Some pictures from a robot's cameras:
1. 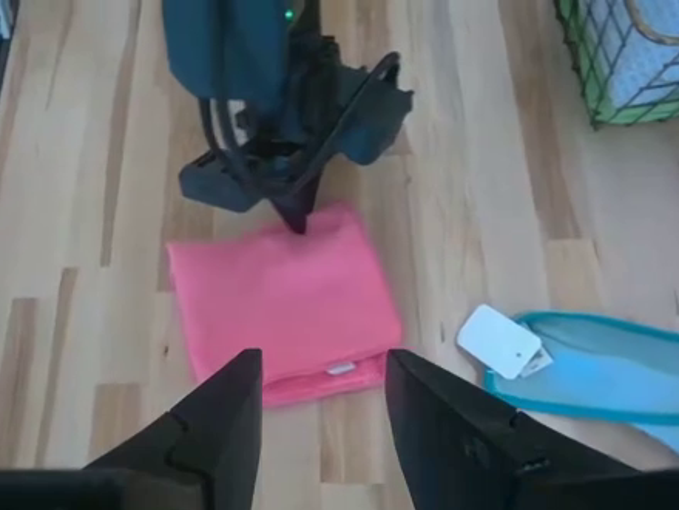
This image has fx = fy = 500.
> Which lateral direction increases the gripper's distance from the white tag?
Left
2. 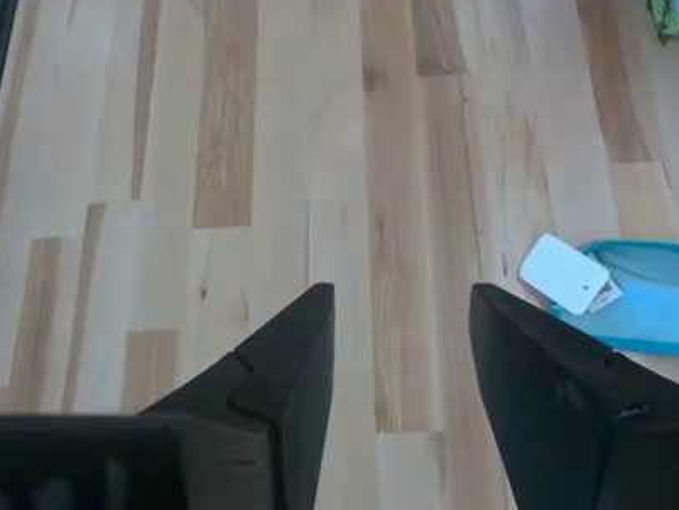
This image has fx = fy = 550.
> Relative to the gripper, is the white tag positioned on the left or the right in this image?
Right
